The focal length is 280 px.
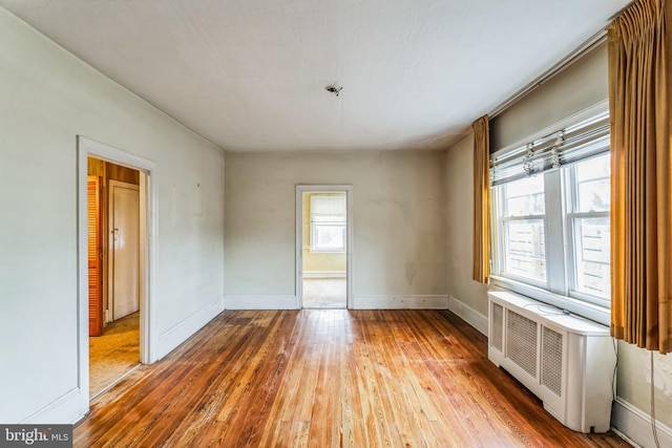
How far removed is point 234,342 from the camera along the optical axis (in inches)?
133

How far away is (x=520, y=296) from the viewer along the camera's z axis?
2.77m

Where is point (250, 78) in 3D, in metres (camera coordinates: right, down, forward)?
(-0.70, -1.20, 2.33)

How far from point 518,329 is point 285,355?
2.26 m

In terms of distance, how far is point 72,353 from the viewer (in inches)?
78.5

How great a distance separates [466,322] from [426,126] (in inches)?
108

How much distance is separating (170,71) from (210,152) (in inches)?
81.6

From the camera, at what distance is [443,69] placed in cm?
222

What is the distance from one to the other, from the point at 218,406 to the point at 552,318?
2.58 metres

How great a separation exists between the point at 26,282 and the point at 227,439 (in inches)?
61.2

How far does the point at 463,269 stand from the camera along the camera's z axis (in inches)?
164

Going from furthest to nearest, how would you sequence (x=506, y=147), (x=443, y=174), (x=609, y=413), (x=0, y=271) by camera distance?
(x=443, y=174) > (x=506, y=147) > (x=609, y=413) > (x=0, y=271)

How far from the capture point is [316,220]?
7.63 m

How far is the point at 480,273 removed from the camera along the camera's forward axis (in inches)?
132

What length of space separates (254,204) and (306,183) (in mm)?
939

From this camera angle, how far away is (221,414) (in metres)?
2.07

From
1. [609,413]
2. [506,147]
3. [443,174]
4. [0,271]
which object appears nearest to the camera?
[0,271]

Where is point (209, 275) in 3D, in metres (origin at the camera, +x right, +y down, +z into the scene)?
(-1.87, 0.76, 4.20)

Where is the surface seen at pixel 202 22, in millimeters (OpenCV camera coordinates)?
(-792, -1193, 1681)

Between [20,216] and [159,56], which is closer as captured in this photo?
[20,216]

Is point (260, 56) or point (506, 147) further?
point (506, 147)

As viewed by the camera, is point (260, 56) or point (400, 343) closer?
point (260, 56)

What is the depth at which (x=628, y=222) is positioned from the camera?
5.28ft
